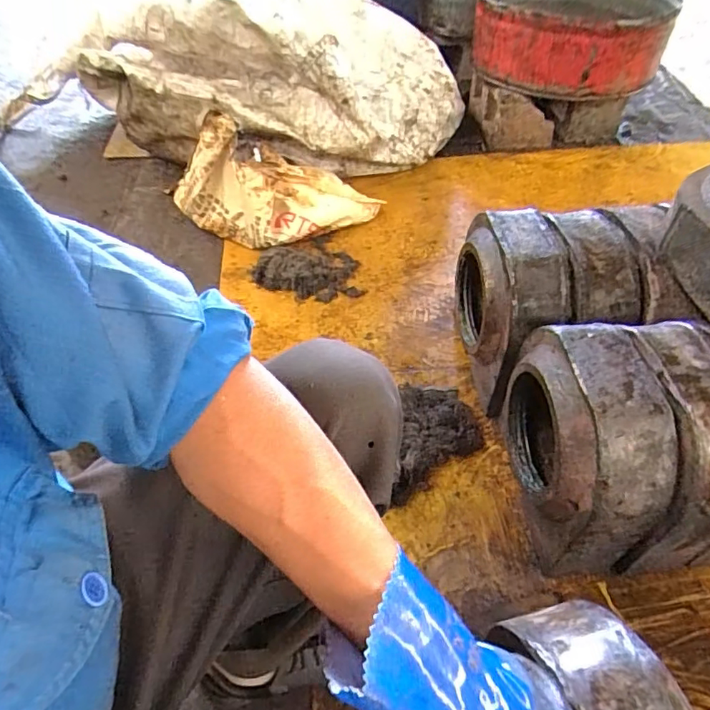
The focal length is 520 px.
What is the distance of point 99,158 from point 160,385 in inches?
63.43

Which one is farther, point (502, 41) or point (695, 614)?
point (502, 41)

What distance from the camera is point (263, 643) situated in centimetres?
53.5

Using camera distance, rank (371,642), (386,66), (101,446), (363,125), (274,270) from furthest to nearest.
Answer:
(386,66) > (363,125) > (274,270) > (101,446) > (371,642)

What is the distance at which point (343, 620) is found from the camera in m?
0.312

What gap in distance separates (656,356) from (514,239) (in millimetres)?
287

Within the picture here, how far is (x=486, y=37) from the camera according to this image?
1.614m

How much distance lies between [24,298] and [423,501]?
0.713 metres

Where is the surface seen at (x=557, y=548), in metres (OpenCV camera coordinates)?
(0.277, 0.264, 0.710)

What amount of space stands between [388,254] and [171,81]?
2.260ft

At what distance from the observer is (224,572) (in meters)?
0.393

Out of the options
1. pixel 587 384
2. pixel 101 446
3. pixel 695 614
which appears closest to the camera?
pixel 101 446

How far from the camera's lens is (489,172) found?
1.585m

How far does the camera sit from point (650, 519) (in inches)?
24.83

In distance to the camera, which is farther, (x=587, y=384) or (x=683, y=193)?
(x=683, y=193)

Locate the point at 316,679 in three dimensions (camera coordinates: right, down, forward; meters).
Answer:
(-0.047, 0.398, 0.638)

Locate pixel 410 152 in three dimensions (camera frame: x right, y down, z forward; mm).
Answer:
(160, -587, 1506)

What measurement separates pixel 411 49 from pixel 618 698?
1570 mm

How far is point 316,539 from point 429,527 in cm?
55.7

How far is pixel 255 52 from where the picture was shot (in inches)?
51.82

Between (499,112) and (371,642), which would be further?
(499,112)

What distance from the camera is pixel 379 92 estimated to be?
1438 mm

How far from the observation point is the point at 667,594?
755 mm
